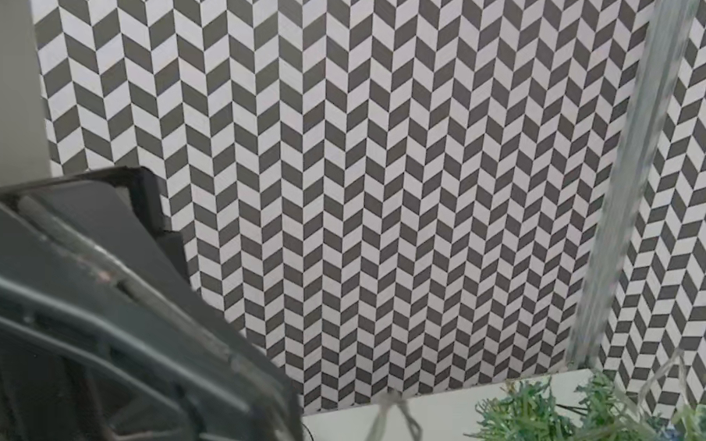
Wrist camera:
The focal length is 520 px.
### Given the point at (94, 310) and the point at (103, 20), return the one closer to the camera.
the point at (94, 310)

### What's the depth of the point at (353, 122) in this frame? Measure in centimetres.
62.5 centimetres

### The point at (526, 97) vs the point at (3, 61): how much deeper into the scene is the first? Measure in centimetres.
57.6 centimetres

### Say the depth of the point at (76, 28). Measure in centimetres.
50.0 centimetres

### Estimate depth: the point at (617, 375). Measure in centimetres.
80.8 centimetres

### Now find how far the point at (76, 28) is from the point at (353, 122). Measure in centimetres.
30.6 centimetres

